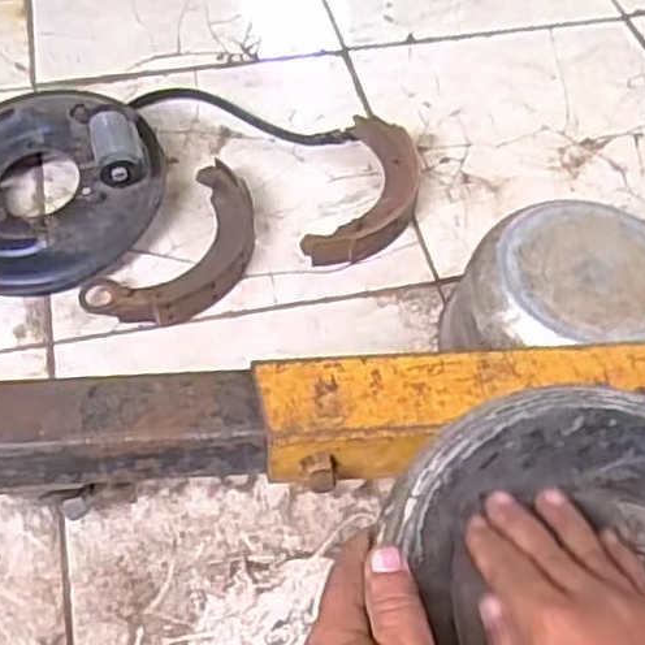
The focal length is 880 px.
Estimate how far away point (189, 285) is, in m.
0.922
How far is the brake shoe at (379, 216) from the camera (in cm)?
99.4
